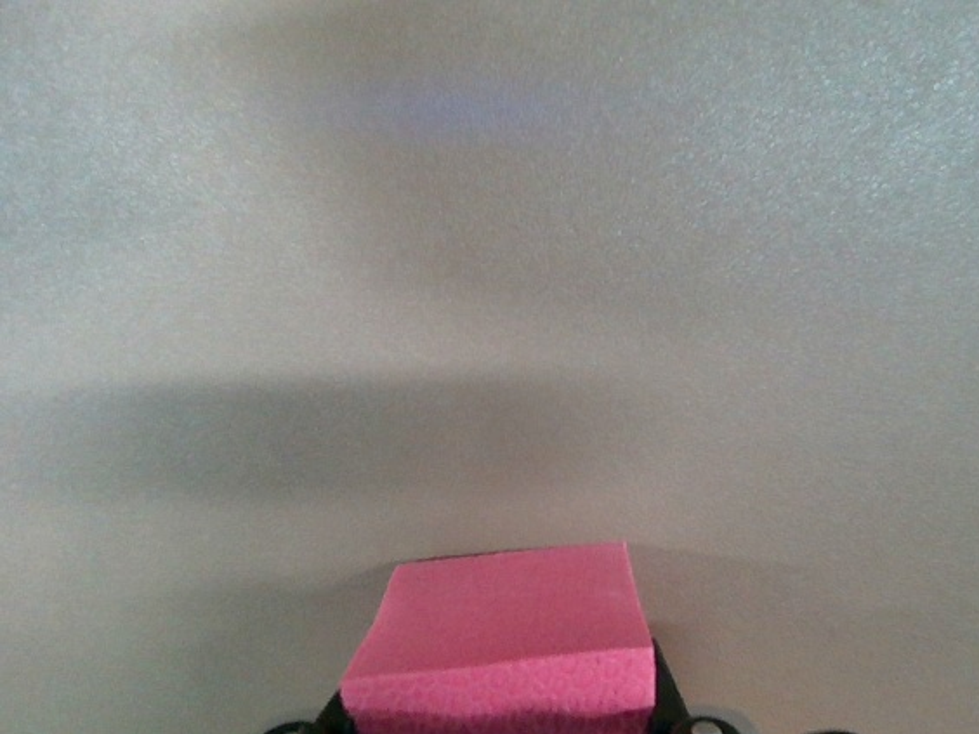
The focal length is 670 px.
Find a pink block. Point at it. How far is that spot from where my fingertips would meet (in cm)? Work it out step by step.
Where the fingertips would meet: at (515, 663), depth: about 16.4 cm
Pink block: at (499, 684), depth: about 12.1 cm
Ahead = object depth - fingertip depth = 12.1 - 16.4 = -4.3 cm
Right of the fingertips: about 0.0 cm
Down from the fingertips: about -1.2 cm
Straight-line distance = sqrt(ahead^2 + right^2 + down^2) = sqrt((-4.3)^2 + 0.0^2 + (-1.2)^2) = 4.5 cm
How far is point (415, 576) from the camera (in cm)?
16.9
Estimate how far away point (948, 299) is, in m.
0.156
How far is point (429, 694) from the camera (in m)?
0.121
